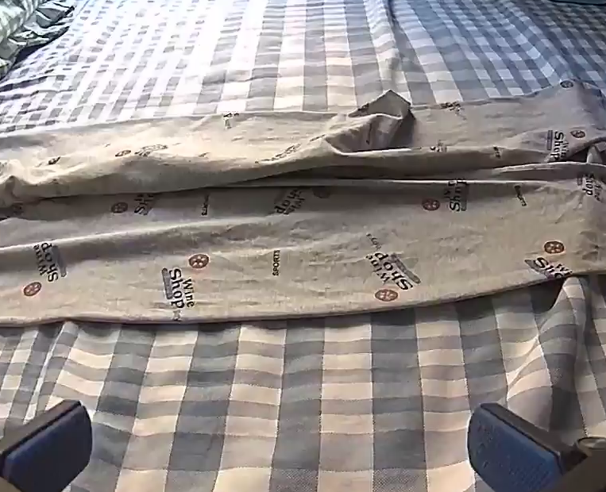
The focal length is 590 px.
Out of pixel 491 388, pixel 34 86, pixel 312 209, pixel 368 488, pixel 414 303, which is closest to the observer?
pixel 368 488

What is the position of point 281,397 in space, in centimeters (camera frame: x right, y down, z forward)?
(-1.4, 9.9, 37.6)

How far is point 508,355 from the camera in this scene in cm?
38.8

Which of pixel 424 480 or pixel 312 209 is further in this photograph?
pixel 312 209

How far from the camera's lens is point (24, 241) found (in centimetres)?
51.0

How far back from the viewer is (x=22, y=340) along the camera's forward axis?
425mm

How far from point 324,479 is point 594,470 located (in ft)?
0.906

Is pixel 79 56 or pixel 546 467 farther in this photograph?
pixel 79 56

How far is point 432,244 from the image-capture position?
476 millimetres

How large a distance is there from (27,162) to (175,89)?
207 millimetres

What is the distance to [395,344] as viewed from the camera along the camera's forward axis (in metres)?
0.405

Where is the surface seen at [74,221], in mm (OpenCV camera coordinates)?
(-213, -24, 522)

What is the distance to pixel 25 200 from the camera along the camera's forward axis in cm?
53.9

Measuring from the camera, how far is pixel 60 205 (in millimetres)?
540

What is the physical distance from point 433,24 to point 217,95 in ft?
1.173

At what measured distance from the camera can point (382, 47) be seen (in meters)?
0.751

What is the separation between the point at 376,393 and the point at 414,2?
0.726 m

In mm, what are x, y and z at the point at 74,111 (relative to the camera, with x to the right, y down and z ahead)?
(-290, -174, 700)

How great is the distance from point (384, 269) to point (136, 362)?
0.201 metres

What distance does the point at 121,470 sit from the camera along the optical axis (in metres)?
0.340

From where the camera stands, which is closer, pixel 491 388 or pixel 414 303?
pixel 491 388

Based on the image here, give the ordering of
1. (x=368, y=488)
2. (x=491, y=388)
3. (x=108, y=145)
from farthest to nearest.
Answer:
(x=108, y=145)
(x=491, y=388)
(x=368, y=488)

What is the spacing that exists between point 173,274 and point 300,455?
192mm
